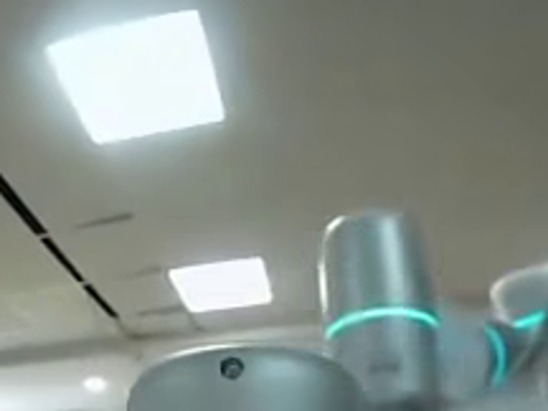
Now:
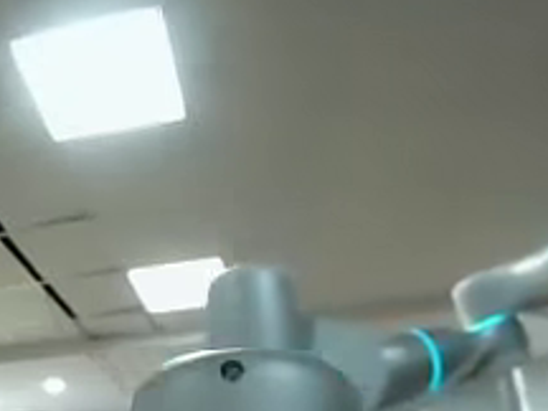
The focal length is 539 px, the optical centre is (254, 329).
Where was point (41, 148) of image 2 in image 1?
[81, 150]
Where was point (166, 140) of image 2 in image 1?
[204, 141]
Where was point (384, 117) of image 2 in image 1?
[421, 116]
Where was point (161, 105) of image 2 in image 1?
[199, 106]
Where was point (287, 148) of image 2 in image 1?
[326, 148]
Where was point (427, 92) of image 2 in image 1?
[463, 91]
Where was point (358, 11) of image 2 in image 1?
[393, 11]
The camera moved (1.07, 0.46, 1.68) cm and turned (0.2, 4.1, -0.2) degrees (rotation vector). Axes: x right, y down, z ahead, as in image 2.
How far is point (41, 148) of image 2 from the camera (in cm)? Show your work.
Same point in image 1: (81, 150)
Lens distortion: too large to triangulate
Depth by eye ≈ 221.6 cm
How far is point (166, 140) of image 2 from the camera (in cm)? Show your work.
Same point in image 1: (204, 141)
Lens distortion: too large to triangulate
Depth by eye ≈ 232.2 cm
